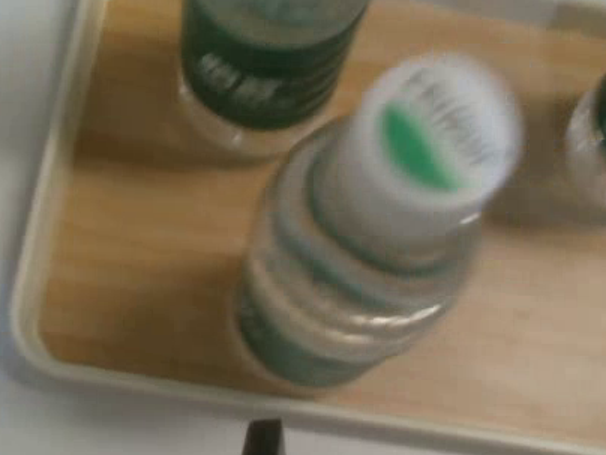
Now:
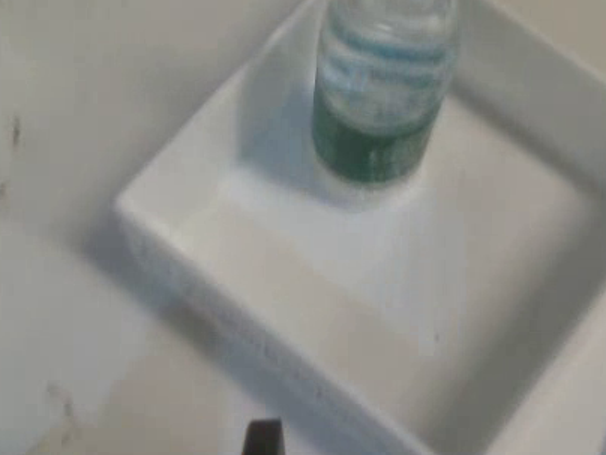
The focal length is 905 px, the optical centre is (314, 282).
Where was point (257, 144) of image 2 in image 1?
out of view
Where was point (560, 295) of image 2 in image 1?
out of view
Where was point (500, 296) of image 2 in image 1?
out of view
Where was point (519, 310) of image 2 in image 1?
out of view
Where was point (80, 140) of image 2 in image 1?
out of view
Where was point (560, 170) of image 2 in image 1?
out of view
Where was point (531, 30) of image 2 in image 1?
out of view
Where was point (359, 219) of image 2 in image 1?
out of view
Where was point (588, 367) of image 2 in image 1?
out of view
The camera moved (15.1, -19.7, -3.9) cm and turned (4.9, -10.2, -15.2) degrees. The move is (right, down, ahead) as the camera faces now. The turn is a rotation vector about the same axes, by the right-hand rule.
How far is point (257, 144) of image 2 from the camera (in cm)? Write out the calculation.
Match in image 1: out of view, so can't triangulate
Depth ≈ 50.0 cm
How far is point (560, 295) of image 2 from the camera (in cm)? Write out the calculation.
Match in image 1: out of view, so can't triangulate
Depth ≈ 48.2 cm
